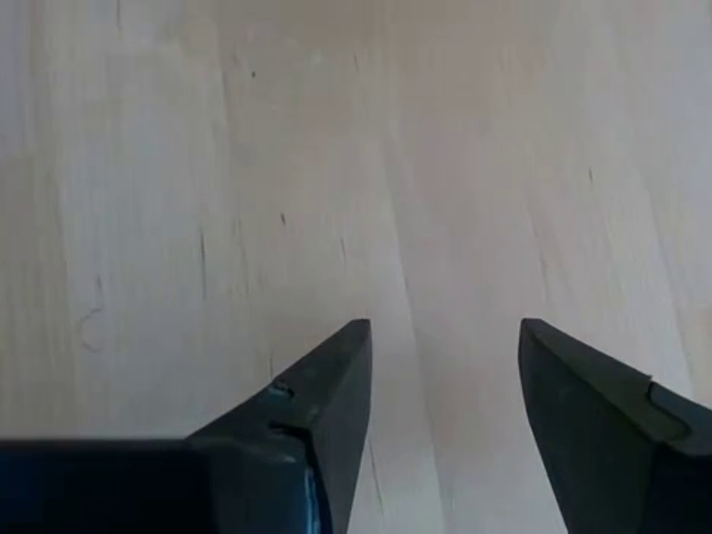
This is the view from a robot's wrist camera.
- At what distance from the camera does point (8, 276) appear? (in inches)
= 5.6
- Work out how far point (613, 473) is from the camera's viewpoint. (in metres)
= 0.066
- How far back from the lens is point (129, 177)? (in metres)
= 0.151
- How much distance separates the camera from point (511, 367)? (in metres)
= 0.153
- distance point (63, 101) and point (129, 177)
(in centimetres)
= 3.1
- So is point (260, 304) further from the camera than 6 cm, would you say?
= Yes.
